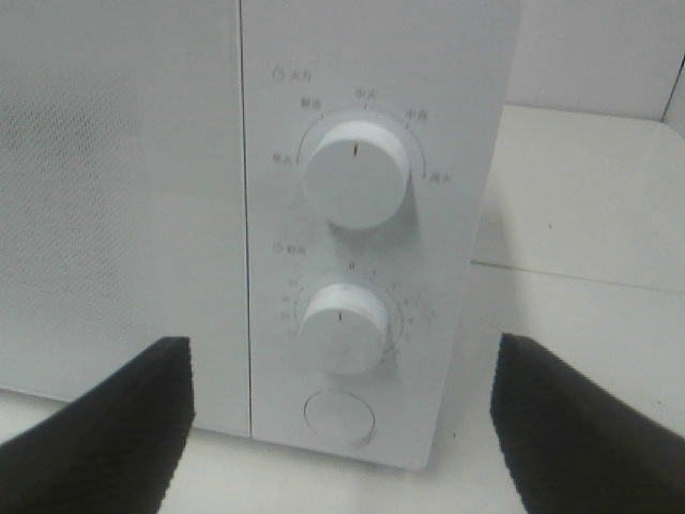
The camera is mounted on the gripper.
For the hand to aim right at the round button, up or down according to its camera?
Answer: Down.
